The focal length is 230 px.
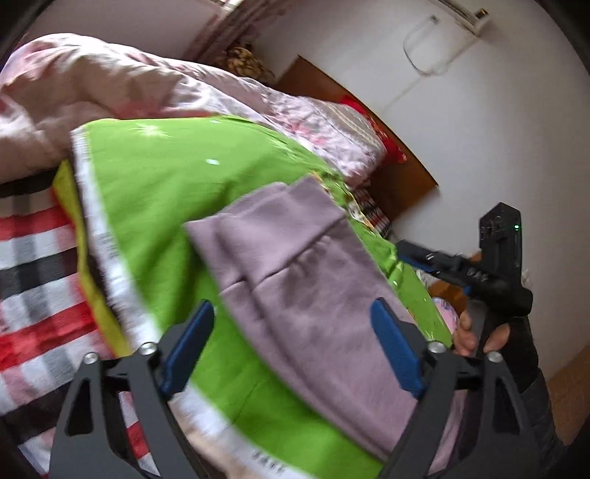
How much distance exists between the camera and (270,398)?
0.422 feet

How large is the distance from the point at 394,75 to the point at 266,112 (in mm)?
1073

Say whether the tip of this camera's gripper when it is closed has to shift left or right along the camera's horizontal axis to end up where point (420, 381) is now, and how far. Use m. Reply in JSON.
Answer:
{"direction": "right", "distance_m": 0.045}

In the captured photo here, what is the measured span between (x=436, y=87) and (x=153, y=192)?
6.045 ft

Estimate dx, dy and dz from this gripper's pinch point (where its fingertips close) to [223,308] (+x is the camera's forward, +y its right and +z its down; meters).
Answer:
(0.020, -0.049, 0.010)

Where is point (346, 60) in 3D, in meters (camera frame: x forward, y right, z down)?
(1.326, 0.410, -1.435)

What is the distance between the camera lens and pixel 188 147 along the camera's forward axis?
8.76 inches

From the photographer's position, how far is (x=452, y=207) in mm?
1342

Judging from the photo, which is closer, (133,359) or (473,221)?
(133,359)

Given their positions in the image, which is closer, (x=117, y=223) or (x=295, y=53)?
(x=117, y=223)

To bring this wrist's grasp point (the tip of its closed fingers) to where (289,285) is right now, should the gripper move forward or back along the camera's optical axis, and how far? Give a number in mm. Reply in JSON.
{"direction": "forward", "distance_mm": 34}

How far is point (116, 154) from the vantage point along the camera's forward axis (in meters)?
0.169

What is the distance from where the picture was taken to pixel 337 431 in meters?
0.131

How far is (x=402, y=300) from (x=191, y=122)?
45.9cm

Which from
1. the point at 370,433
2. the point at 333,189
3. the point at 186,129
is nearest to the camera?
the point at 370,433

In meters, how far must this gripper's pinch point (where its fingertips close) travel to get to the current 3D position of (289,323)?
0.026

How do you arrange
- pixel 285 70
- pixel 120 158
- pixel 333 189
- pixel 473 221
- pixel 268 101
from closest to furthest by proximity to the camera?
pixel 120 158, pixel 333 189, pixel 268 101, pixel 473 221, pixel 285 70

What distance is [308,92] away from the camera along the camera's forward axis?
4.925 feet

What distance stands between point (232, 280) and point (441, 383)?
138mm

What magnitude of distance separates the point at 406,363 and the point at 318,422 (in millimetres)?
106

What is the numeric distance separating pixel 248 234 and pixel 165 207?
0.073 m

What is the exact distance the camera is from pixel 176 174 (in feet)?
0.614

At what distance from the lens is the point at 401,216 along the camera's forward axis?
5.053 ft

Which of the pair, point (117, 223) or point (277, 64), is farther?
point (277, 64)

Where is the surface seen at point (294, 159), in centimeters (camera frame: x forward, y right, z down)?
(34.2, 0.1, -13.4)

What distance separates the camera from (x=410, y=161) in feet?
4.475

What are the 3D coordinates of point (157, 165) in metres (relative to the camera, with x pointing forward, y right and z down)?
(0.183, -0.132, -0.076)
